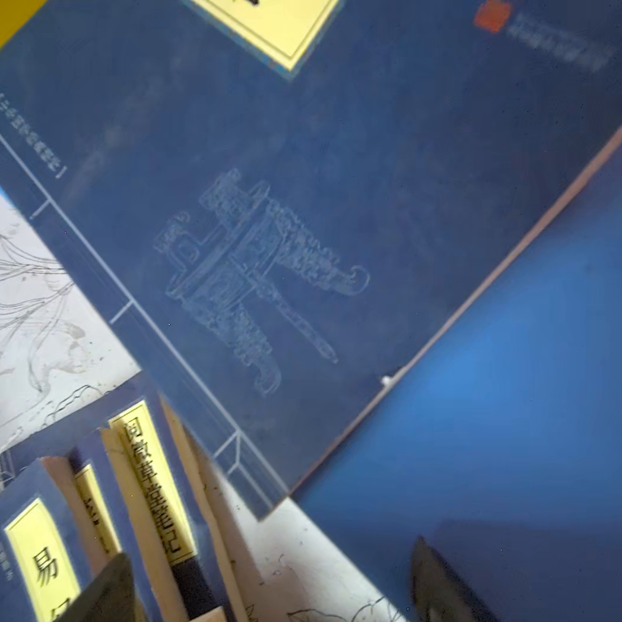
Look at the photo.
**Question:** What's the sideways direction that gets the gripper in line with the yellow label at (35, 538)?
1: right
2: left
**Answer:** 2

**Question:** which direction does the top navy book at (280, 186) need to be dragged to reach the yellow label at (35, 538), right or left?
1: right
2: left
**Answer:** 2

**Question:** Ignoring left and right, is the yellow label at (35, 538) up or down from the top navy book at (280, 186) in the picture?
1: up
2: down
**Answer:** 2

**Question:** Seen from the camera, does the top navy book at (280, 186) have to move closer or farther to get over to the yellow label at (35, 538)?
1: closer
2: farther
**Answer:** 2

